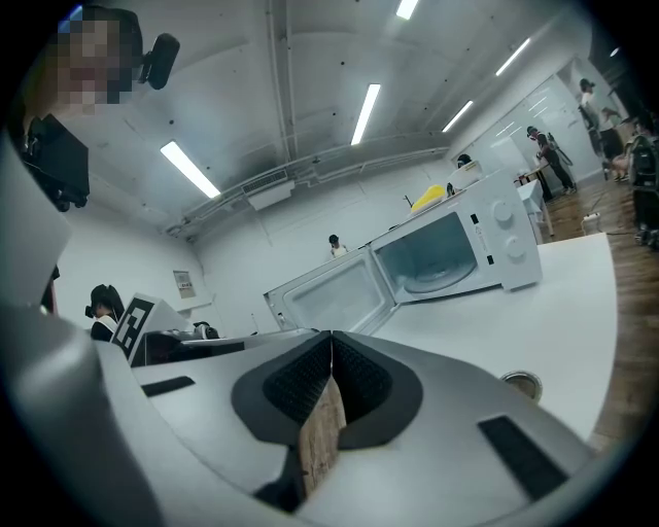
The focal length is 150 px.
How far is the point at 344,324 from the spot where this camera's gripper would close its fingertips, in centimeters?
32.1

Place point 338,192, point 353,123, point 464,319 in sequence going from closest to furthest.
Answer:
point 464,319, point 353,123, point 338,192

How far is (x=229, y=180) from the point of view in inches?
98.63

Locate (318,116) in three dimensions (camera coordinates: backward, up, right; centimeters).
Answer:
(-214.6, 249.9, -25.2)

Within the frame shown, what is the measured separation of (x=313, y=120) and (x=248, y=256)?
2973 mm

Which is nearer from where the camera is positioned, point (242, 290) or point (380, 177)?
point (242, 290)

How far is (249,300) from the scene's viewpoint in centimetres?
304.1

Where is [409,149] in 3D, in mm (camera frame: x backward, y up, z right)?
(-3334, 2878, 1992)

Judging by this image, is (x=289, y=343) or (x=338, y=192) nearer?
(x=289, y=343)

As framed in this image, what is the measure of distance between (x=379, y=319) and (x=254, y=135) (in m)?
2.969

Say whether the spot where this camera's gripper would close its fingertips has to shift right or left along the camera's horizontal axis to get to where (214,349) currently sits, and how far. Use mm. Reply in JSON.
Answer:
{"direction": "left", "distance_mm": 72}

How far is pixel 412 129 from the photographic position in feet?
10.069

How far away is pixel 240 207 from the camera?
10.388ft

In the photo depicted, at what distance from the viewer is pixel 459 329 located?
25.0 centimetres

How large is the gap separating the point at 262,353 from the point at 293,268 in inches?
126.04

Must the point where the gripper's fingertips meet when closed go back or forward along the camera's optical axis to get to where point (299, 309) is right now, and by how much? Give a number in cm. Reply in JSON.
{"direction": "forward", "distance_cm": 25.1}

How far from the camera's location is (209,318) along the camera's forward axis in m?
2.660

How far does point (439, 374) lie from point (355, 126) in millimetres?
3057

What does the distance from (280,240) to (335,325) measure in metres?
3.131

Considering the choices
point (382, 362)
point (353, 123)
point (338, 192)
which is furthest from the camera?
point (338, 192)

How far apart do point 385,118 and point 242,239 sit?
4.149m

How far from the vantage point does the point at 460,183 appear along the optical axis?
0.282 m

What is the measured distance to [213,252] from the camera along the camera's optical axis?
309.5 centimetres

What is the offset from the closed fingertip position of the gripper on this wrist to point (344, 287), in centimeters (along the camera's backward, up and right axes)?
(-32.9, -2.7, 3.9)

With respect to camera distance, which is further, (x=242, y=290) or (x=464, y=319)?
(x=242, y=290)

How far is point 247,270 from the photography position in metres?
3.118

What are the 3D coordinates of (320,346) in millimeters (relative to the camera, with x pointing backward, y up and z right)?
(-90, -54, -8)
